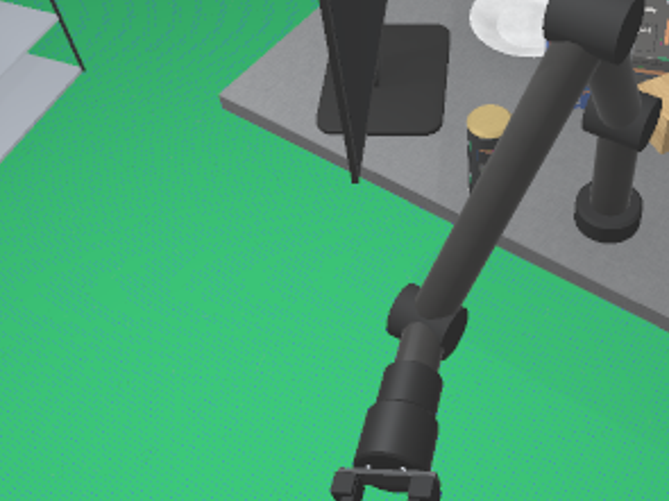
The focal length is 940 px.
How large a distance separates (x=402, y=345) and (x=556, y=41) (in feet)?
1.123

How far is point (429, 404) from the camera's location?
2.929 feet

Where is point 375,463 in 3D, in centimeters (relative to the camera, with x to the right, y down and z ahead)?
(4.1, 19.2, 85.9)

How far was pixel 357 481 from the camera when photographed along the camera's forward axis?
0.865m

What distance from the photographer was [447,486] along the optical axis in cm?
157.9

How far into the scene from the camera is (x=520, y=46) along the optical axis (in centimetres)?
130.2

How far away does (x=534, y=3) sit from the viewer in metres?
1.355

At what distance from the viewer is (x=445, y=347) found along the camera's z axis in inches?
37.85

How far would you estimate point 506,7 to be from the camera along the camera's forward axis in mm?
1356

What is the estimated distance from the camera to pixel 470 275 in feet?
2.993

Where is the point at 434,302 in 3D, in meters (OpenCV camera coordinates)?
(0.103, 0.052, 0.938)

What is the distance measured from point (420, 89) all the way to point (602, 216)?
0.331m

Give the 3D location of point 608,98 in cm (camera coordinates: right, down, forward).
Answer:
(26.2, -14.4, 86.7)

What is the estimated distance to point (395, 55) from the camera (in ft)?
4.315
